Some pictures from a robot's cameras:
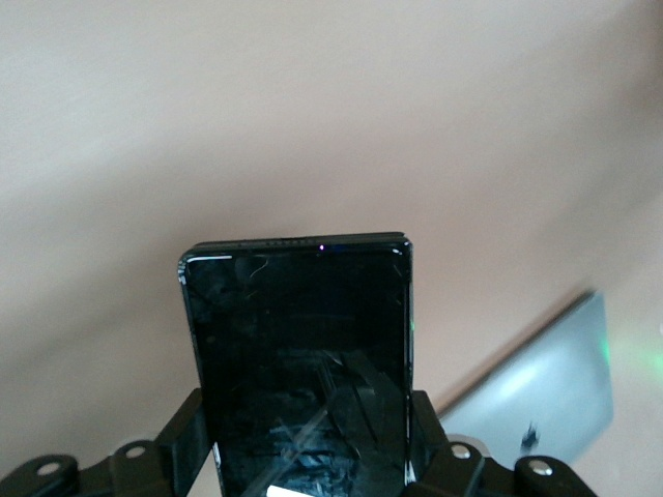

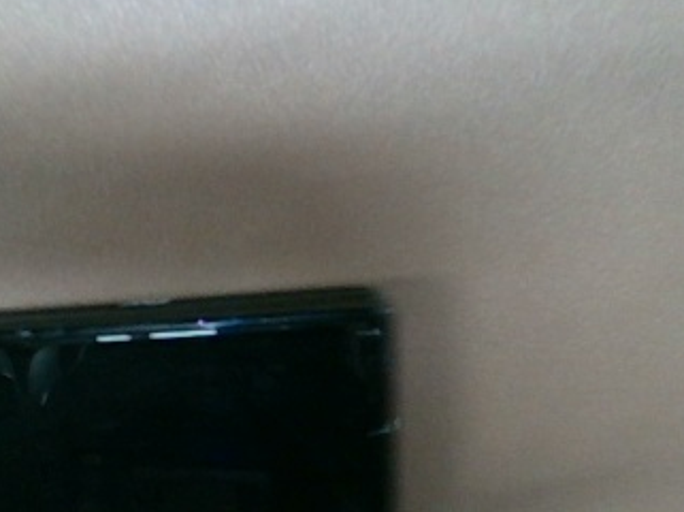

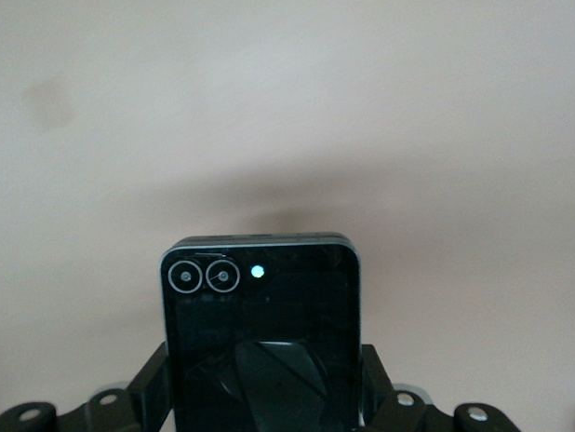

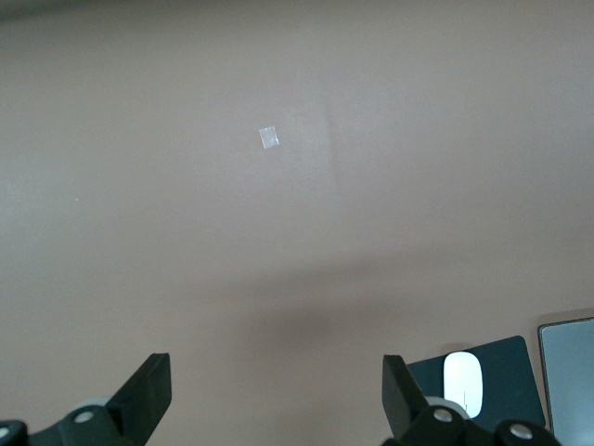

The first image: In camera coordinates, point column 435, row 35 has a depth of 0.29 m.
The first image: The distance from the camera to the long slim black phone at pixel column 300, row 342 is 0.13 m.
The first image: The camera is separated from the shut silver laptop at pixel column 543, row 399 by 0.45 m.
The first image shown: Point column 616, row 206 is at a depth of 0.45 m.
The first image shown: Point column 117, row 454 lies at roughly 0.11 m from the camera.
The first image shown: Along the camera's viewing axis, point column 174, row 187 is 0.23 m out.
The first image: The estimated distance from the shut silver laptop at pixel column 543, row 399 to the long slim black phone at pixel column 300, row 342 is 0.42 m.
